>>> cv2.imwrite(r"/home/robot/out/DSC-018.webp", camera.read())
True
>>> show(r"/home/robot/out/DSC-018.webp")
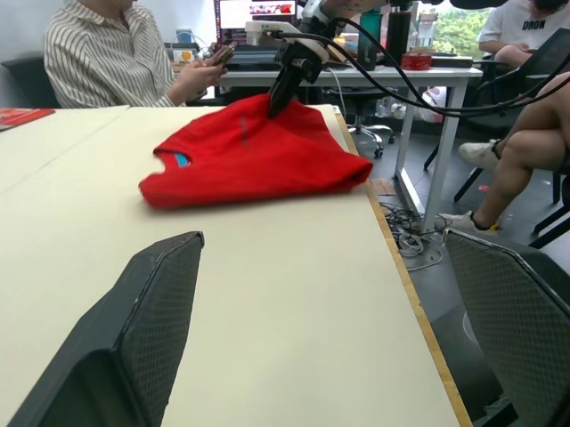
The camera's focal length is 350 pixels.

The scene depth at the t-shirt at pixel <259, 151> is 424mm.
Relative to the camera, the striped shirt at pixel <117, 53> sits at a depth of 911mm.
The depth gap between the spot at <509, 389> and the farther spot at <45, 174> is 353mm.
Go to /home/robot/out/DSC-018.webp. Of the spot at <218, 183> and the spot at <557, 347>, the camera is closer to the spot at <557, 347>.
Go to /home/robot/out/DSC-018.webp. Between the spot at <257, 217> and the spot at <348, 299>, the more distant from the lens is the spot at <257, 217>.
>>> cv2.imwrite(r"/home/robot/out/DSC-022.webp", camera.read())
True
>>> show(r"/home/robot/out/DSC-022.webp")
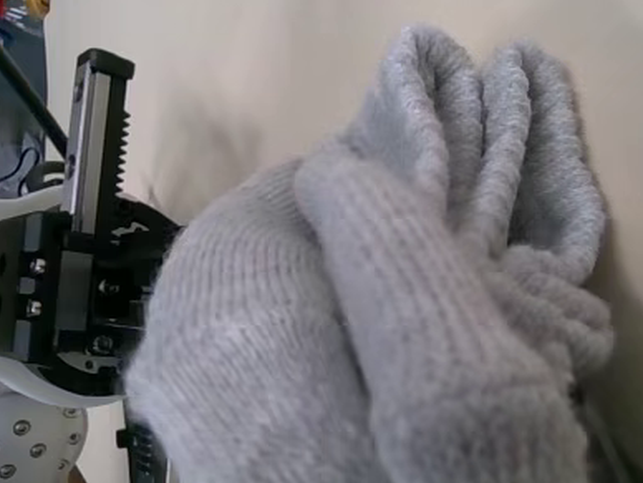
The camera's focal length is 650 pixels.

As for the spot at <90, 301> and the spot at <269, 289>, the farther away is the spot at <90, 301>.
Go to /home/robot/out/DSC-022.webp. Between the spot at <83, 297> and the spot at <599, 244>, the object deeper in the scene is the spot at <83, 297>.
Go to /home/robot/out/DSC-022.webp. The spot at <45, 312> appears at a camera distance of 181mm.
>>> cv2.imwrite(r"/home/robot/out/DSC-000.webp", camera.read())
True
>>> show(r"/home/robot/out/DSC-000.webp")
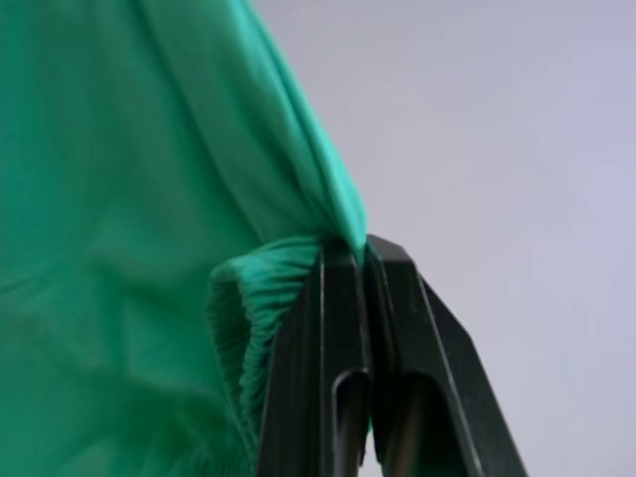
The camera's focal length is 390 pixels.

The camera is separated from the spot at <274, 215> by 90mm.
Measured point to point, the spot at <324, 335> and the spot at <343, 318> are 4mm apart.
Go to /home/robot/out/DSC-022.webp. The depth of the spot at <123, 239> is 191mm.
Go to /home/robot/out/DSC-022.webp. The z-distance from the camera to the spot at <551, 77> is 105mm.
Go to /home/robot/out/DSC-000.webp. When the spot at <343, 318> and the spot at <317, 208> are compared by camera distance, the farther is the spot at <317, 208>.
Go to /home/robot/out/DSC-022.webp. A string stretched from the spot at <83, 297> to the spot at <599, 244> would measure 143mm.
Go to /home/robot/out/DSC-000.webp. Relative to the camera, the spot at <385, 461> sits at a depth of 73mm.
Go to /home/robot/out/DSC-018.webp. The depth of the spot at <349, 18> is 457mm.
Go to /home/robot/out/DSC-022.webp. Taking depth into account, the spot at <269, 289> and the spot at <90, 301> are 134mm apart.
